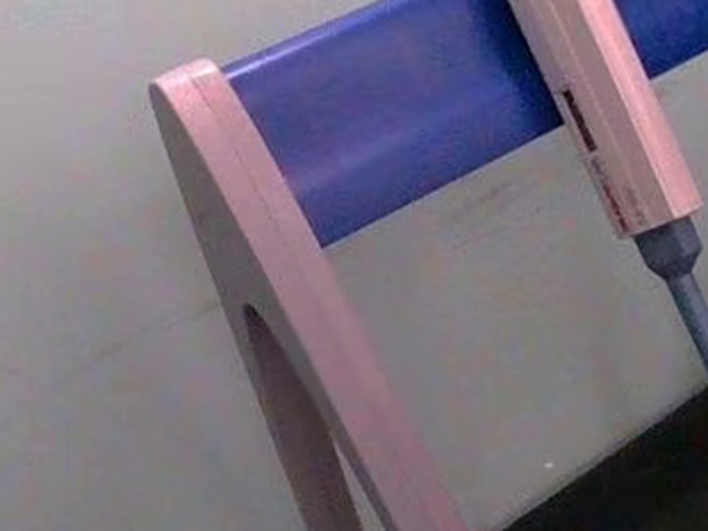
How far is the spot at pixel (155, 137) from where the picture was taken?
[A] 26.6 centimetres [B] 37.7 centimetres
B

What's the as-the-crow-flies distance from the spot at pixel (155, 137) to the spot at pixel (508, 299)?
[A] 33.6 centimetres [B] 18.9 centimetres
B

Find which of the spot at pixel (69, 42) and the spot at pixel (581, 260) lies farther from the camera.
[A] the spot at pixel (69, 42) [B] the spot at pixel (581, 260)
B

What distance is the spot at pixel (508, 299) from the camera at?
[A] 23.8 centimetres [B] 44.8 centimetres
B

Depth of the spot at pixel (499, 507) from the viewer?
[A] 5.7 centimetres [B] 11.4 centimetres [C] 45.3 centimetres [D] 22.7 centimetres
C

